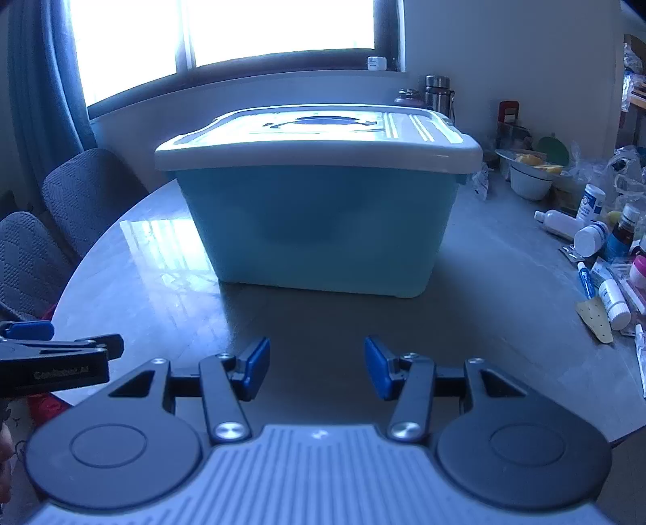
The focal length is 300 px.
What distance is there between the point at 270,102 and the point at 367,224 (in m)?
0.700

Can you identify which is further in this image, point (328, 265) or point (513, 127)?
point (513, 127)

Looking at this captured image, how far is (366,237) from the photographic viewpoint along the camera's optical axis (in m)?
0.280

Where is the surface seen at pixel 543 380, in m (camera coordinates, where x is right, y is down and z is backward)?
(0.226, 0.110, -0.223)

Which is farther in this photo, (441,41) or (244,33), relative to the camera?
(244,33)

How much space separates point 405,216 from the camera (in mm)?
257

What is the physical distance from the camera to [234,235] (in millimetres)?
308

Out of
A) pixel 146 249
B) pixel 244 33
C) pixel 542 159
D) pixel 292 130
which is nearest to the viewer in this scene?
pixel 292 130

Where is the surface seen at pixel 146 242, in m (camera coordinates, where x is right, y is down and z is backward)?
(-0.304, -0.050, -0.462)

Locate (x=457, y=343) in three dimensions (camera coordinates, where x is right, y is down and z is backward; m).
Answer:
(0.142, 0.074, -0.276)

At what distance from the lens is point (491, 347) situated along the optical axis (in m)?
0.266

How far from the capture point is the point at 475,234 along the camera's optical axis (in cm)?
43.2

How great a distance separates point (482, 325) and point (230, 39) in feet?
3.630

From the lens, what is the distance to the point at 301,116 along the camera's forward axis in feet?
1.084

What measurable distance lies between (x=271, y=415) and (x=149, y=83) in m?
1.157

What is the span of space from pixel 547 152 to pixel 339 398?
0.887m

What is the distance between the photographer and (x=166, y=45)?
2.448 ft

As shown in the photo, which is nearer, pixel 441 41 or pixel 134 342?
pixel 134 342

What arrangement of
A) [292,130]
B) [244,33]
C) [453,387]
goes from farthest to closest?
1. [244,33]
2. [292,130]
3. [453,387]

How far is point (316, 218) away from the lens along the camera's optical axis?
273 mm

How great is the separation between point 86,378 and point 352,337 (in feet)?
0.777

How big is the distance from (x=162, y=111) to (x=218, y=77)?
22.4cm

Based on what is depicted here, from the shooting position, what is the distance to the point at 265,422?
0.734ft
